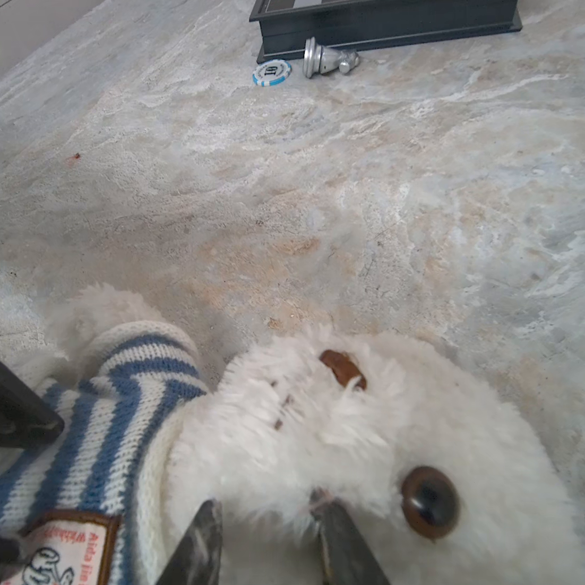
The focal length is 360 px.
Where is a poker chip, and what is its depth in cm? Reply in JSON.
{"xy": [270, 73], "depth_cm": 36.9}
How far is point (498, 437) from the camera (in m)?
0.096
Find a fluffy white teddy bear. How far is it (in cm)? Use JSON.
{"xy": [355, 418], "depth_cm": 9.0}
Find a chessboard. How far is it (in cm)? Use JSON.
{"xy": [362, 11], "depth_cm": 33.8}
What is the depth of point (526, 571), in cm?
8.4
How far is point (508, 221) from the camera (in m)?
0.230
